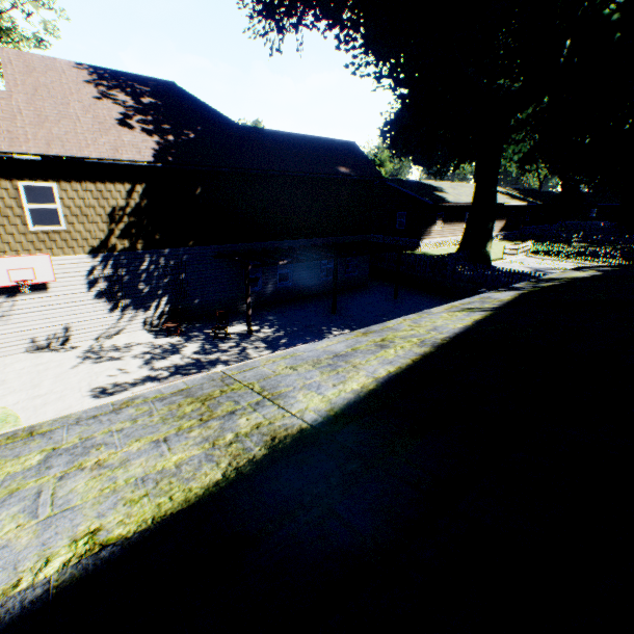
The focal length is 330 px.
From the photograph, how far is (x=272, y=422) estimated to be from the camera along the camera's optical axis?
7.13 feet

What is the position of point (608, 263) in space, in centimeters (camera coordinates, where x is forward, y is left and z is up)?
(2604, -2254, 414)

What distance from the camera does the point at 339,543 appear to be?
1.23 m

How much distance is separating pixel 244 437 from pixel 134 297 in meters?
14.4

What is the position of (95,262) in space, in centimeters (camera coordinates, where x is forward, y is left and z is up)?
(1299, 879, 216)

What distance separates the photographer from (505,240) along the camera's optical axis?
42.1 m

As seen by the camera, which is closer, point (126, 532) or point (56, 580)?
point (56, 580)

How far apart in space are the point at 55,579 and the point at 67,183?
14.5m

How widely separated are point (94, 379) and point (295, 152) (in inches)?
574

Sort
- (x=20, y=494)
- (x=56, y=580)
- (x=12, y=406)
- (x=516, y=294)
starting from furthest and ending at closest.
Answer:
(x=12, y=406), (x=516, y=294), (x=20, y=494), (x=56, y=580)

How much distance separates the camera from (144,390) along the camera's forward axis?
7.87m

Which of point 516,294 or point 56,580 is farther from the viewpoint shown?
point 516,294

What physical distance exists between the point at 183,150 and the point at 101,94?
433 centimetres

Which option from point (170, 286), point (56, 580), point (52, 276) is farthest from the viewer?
point (170, 286)

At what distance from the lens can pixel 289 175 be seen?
653 inches

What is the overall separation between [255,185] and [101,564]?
54.7 ft

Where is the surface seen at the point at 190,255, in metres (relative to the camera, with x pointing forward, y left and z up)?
(15.13, 5.81, 2.84)

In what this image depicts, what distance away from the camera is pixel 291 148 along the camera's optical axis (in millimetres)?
18134

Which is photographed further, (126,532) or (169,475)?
(169,475)

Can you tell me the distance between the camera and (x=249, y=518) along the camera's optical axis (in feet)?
4.54

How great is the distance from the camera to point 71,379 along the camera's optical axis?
420 inches

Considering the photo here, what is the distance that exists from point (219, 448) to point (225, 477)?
11.4 inches

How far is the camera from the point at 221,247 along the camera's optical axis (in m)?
15.9
